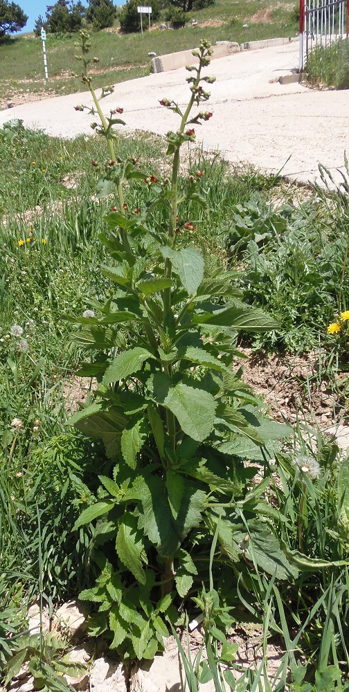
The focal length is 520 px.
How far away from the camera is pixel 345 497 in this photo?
1592 mm

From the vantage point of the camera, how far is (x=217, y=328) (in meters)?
1.65

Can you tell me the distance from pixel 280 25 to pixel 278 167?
35640mm

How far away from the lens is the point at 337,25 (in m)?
10.4

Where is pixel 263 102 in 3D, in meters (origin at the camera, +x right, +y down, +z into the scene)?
(1.52, -4.16, 8.91)

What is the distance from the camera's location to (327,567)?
156 centimetres

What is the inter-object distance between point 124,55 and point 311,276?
31.2m

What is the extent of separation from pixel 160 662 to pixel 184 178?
3455mm

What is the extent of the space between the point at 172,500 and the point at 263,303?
168 cm

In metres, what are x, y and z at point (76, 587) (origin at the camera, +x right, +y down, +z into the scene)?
(-0.36, 0.89, 1.93)

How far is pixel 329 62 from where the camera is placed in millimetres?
9688

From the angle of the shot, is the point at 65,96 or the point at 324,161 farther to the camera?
the point at 65,96

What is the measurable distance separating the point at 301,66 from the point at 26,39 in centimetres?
4843

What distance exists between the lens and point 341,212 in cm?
318

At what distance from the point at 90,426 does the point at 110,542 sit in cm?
49

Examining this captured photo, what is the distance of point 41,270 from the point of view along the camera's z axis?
134 inches

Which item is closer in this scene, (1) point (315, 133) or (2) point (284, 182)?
(2) point (284, 182)

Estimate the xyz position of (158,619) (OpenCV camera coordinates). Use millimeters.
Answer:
(-50, 878, 1669)

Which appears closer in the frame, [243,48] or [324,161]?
[324,161]

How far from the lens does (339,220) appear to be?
306cm

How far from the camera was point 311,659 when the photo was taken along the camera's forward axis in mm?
1422

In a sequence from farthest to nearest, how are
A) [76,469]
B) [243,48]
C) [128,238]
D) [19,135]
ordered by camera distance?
[243,48] → [19,135] → [76,469] → [128,238]

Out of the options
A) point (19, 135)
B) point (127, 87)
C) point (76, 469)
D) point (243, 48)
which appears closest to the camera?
point (76, 469)
